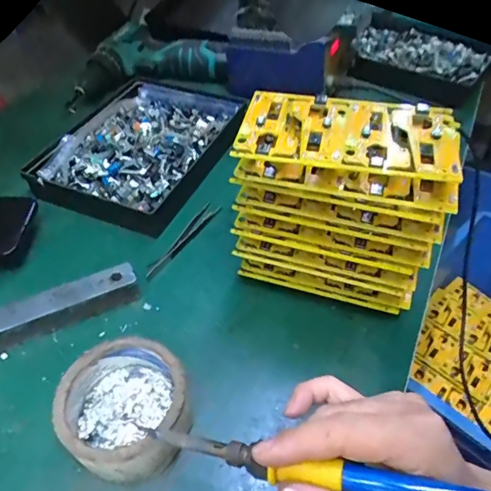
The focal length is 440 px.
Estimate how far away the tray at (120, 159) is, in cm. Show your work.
Edge pixels: (20, 173), (247, 101)
True span across the line of sight ≈ 28.4 cm
Apparent span = sqrt((247 - 20)^2 + (173 - 101)^2) = 238 px
Distance = focal length * true span / apparent span = 440 * 28.4 / 238 = 52.5 cm
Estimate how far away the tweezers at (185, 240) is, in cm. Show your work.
Edge pixels: (217, 208), (149, 280)
True span across the line of sight ≈ 9.9 cm
Apparent span = sqrt((217 - 149)^2 + (280 - 208)^2) = 99 px
Distance = focal length * true span / apparent span = 440 * 9.9 / 99 = 44.0 cm
